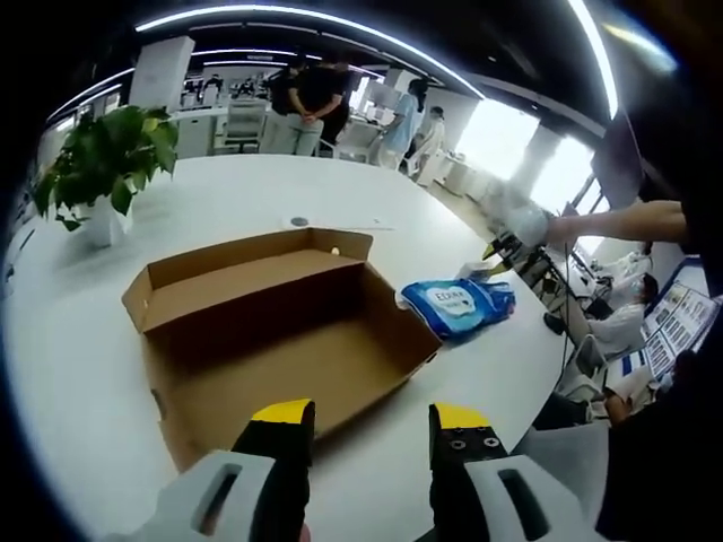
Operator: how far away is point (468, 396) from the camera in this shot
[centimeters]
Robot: It's about 32.3 centimeters away.
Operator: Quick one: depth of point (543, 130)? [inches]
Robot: Looks like 103.3 inches.
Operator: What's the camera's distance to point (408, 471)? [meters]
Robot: 0.221 meters, roughly.
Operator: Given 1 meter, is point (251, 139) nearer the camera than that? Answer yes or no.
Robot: no
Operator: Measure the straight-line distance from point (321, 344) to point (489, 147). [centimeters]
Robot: Roughly 484.3 centimeters.
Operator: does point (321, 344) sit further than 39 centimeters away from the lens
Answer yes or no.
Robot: no
